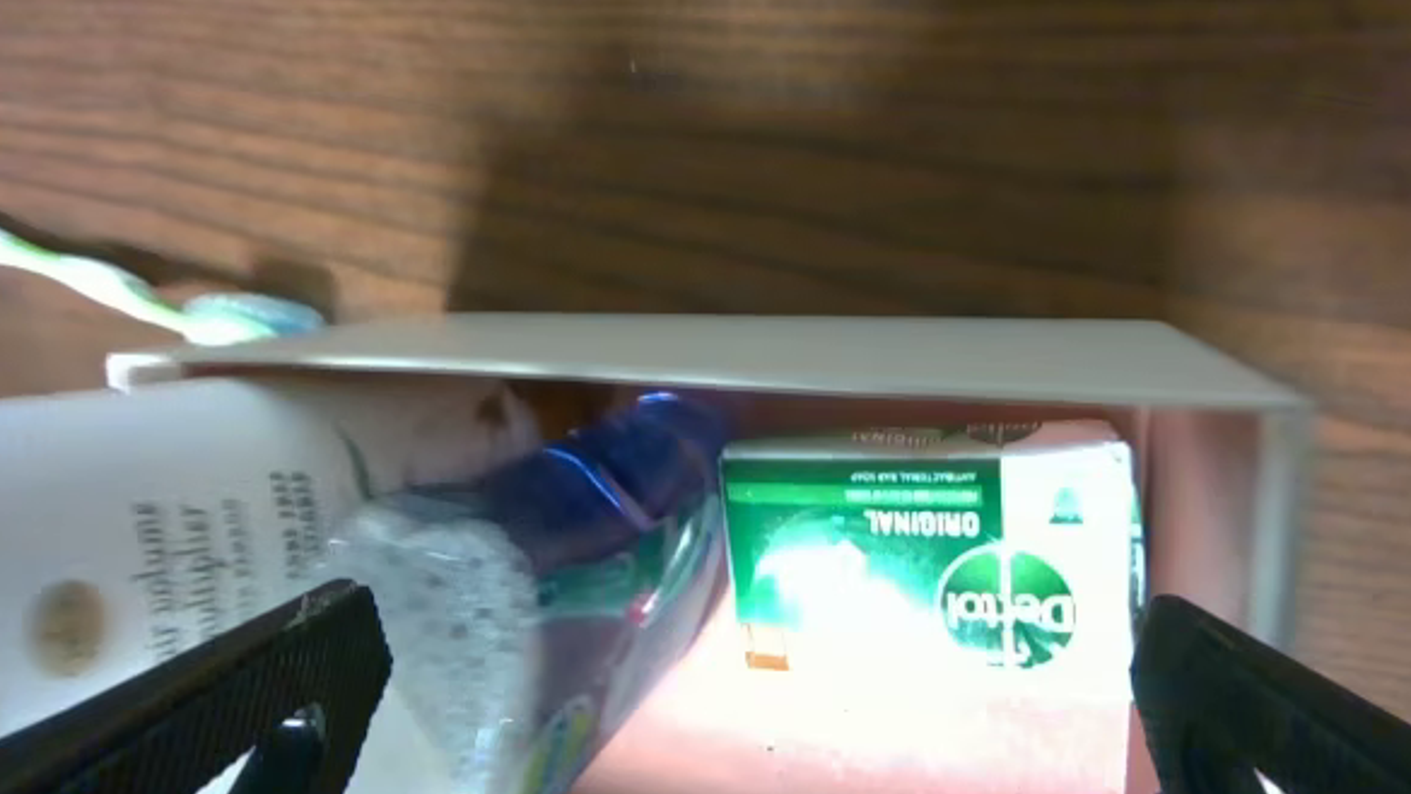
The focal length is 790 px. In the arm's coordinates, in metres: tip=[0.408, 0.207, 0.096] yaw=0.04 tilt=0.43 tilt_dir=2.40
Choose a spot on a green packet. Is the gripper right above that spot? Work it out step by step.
Green packet: pixel (934, 544)
Spot straight below the gripper: (855, 494)
Error right in the image: about 0.016 m
Error up in the image: about -0.009 m
Image right, in the arm's axes = (cos(yaw), sin(yaw)) = (cos(0.04), sin(0.04)) = (0.999, 0.040)
Image up, in the arm's axes = (-sin(yaw), cos(yaw)) = (-0.040, 0.999)
Move = error right * image right + error up * image up = 0.016 * (0.999, 0.040) + (-0.009) * (-0.040, 0.999) = (0.016, -0.008) m
Goal = tip + move = (0.408, 0.207) + (0.016, -0.008) = (0.424, 0.199) m
Length of the move = sqrt(0.016^2 + (-0.008)^2) = 0.018 m
Lined up (within 0.02 m)? 0.018 < 0.02, so yes
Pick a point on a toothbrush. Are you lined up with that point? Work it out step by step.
Toothbrush: pixel (227, 319)
Spot straight below the gripper: (855, 494)
Error right in the image: about -0.193 m
Error up in the image: about 0.030 m
Image right, in the arm's axes = (cos(yaw), sin(yaw)) = (cos(0.04), sin(0.04)) = (0.999, 0.040)
Image up, in the arm's axes = (-sin(yaw), cos(yaw)) = (-0.040, 0.999)
Move = error right * image right + error up * image up = -0.193 * (0.999, 0.040) + 0.030 * (-0.040, 0.999) = (-0.194, 0.022) m
Goal = tip + move = (0.408, 0.207) + (-0.194, 0.022) = (0.214, 0.229) m
Length of the move = sqrt((-0.194)^2 + 0.022^2) = 0.195 m
Lined up (within 0.02 m)? 0.195 >= 0.02, so no
